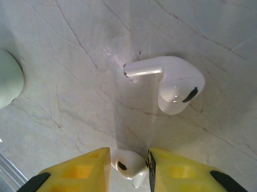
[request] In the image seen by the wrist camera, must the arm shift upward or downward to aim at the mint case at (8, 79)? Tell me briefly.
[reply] Up, as the camera sees it.
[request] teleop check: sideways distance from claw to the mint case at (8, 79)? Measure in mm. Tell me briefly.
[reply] Should be 80 millimeters left.
